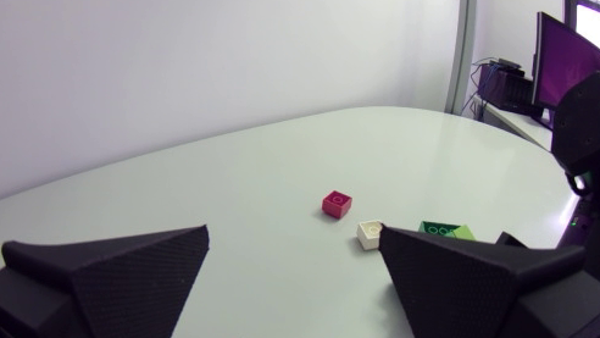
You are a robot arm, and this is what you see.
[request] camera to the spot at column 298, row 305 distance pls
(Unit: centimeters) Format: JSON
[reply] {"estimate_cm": 26.0}
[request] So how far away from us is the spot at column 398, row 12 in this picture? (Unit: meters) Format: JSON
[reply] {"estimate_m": 0.839}
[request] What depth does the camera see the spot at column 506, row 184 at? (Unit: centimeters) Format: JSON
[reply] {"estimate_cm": 47.9}
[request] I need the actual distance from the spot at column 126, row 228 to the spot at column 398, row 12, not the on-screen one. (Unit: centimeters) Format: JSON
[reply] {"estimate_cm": 101.8}
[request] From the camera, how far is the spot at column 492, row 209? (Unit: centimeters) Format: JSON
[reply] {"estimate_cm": 40.5}
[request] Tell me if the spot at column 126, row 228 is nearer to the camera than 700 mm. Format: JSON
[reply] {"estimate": true}
